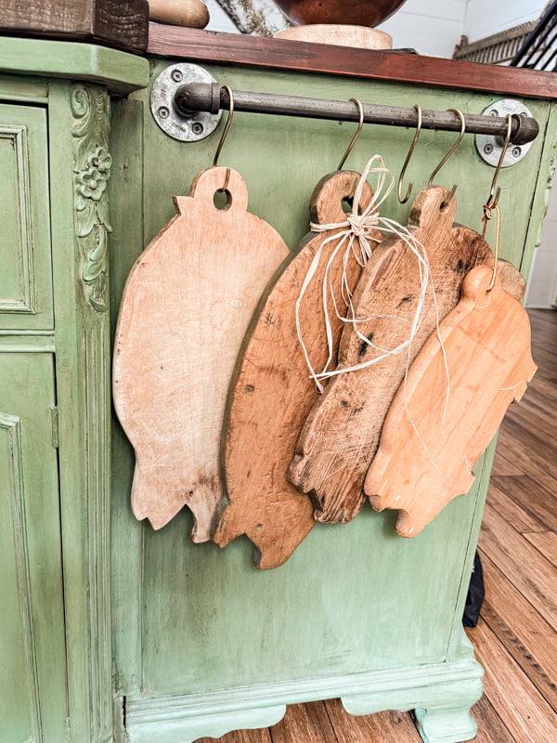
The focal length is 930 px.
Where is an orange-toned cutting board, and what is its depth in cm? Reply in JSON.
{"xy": [280, 391], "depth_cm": 108.4}
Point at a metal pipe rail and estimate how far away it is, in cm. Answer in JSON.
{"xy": [346, 110], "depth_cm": 100.7}
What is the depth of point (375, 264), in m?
1.06
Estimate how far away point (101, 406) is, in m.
1.02
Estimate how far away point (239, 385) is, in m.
1.06
